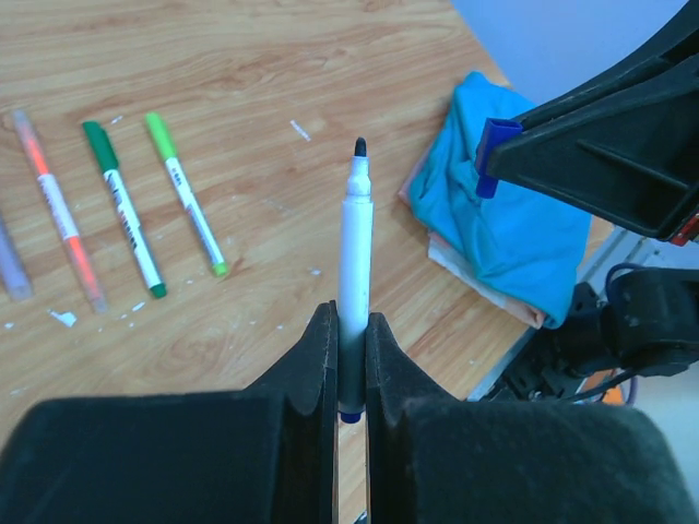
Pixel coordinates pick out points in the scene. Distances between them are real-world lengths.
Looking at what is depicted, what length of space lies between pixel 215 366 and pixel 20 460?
28.2 centimetres

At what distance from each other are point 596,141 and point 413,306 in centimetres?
24.8

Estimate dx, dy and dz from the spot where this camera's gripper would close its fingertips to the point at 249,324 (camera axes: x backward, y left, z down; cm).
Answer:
(-17.1, 7.9, 2.6)

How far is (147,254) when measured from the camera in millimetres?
296

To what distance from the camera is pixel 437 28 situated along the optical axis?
58.9 cm

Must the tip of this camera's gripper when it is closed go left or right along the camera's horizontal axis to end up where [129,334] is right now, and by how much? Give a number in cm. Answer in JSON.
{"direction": "left", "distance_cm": 15.0}

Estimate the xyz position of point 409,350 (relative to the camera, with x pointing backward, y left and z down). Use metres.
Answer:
(-0.376, -0.046, 0.075)

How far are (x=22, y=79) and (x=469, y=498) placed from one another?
0.405 metres

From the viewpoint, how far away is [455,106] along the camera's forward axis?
496 millimetres

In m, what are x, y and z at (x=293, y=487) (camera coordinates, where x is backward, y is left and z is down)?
(-0.047, 0.007, 0.024)

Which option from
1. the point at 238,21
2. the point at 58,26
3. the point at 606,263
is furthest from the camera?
the point at 606,263

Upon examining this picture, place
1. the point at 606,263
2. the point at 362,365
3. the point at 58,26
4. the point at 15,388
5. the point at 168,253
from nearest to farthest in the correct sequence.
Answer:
the point at 362,365 → the point at 15,388 → the point at 168,253 → the point at 58,26 → the point at 606,263

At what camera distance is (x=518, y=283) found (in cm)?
41.6

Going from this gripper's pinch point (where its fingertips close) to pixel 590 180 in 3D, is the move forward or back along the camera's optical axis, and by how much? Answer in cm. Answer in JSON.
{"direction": "forward", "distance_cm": 2.9}

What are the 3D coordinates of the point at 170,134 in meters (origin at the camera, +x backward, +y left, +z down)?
(-0.346, 0.151, -0.107)

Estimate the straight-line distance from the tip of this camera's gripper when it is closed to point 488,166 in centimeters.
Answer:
8.5

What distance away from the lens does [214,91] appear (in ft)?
1.250

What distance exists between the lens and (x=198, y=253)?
0.321 metres

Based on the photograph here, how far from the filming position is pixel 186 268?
313mm

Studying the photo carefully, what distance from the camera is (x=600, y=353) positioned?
0.404m

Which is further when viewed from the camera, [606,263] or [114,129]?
[606,263]

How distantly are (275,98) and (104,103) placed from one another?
14.8 centimetres

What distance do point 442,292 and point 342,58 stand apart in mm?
283

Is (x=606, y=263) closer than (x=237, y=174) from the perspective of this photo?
No

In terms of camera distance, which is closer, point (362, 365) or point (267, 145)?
point (362, 365)

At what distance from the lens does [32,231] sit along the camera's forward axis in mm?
276

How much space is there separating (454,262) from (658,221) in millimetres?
252
